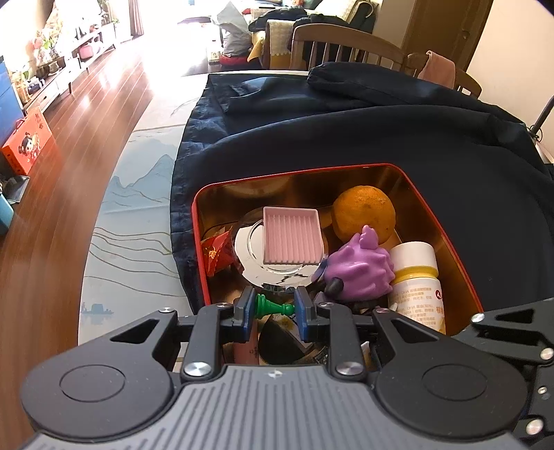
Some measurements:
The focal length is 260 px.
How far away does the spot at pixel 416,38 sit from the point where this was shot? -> It's roughly 151.7 centimetres from the lens.
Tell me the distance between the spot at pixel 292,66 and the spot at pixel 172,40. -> Estimated: 309.1 centimetres.
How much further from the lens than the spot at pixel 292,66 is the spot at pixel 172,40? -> The spot at pixel 172,40 sits 183.4 centimetres further back.
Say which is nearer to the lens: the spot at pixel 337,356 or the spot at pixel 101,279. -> The spot at pixel 337,356 sits closer.
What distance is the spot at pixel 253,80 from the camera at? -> Maybe 36.9 centimetres.
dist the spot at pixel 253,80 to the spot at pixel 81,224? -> About 123.5 centimetres, straight-line.
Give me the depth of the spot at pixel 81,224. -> Roughly 108.9 centimetres.
